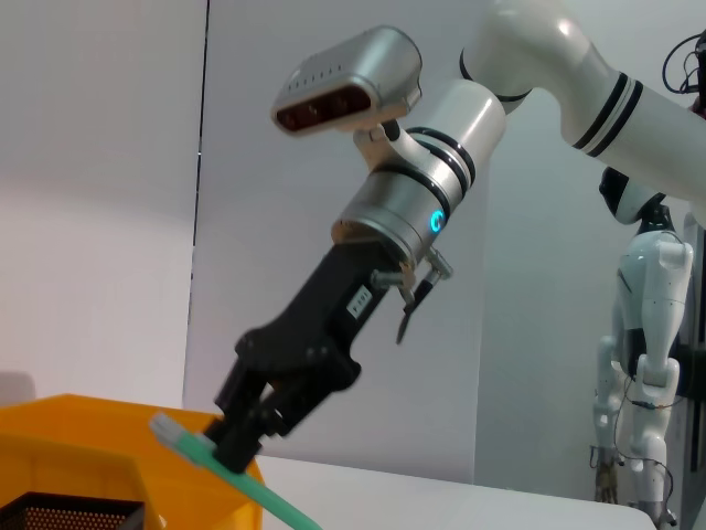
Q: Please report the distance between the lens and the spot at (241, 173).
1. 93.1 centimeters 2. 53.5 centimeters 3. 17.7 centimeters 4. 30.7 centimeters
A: 1
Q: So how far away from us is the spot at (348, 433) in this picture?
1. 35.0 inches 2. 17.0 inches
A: 1
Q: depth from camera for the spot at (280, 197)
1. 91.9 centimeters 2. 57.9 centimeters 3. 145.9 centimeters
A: 1
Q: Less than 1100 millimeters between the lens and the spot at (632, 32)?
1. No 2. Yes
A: 1
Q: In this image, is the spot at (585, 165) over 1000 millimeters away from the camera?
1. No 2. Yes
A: 2
